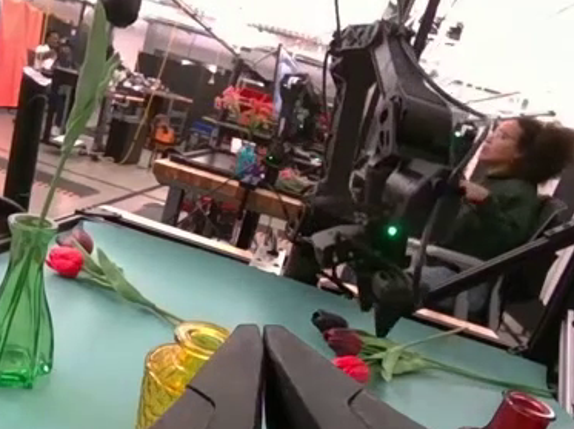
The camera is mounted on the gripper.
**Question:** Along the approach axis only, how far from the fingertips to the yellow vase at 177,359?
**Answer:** Close to 19.2 centimetres.

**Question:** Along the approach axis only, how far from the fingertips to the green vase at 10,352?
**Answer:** Close to 23.4 centimetres.

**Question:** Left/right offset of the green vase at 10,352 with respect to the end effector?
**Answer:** Just about 17.1 centimetres left.

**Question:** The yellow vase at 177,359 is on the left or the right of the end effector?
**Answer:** left

